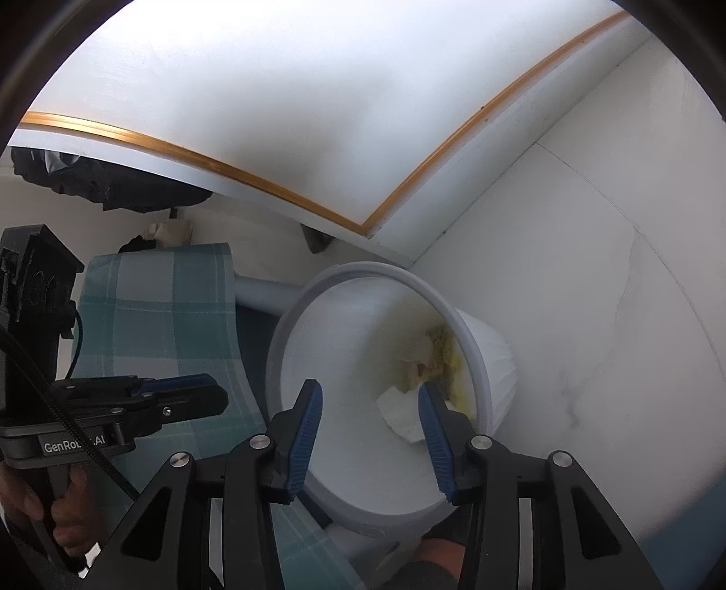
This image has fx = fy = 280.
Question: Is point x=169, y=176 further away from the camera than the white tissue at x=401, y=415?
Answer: no

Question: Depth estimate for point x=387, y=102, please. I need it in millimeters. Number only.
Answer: 198

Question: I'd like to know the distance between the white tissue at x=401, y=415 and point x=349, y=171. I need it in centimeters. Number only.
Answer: 28.4

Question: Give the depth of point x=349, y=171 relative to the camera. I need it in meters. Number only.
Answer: 0.249

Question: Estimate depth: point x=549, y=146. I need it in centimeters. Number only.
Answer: 29.6

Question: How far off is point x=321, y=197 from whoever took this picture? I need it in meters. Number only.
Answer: 0.260

